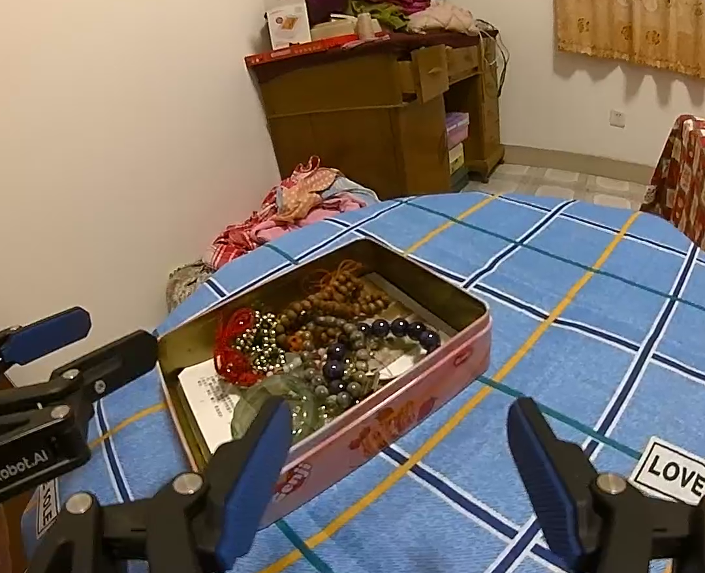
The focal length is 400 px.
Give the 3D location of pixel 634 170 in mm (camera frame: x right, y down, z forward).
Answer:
(1508, -657, 1710)

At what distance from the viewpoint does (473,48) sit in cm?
152.9

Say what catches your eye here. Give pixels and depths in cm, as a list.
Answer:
- blue checked cloth (569,325): 26.3 cm

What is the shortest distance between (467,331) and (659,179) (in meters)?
1.350

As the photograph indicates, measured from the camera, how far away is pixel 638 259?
0.981ft

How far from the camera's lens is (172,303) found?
1.184m

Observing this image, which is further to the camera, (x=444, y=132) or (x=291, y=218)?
(x=444, y=132)

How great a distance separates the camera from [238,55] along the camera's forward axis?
121.8 cm

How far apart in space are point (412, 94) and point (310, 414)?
3.689 ft

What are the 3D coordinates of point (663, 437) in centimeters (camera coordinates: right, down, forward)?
(18.2, 8.9, 17.1)

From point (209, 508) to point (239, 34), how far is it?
1.514 m

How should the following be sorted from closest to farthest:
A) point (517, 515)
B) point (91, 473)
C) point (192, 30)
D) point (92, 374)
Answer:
point (92, 374) < point (517, 515) < point (91, 473) < point (192, 30)

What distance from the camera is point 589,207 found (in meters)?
0.387

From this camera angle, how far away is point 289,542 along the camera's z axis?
180mm

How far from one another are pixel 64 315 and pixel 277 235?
1059 millimetres

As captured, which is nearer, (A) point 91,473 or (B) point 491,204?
(A) point 91,473

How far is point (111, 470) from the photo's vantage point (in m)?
0.220

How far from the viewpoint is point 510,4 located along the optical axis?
1.578m
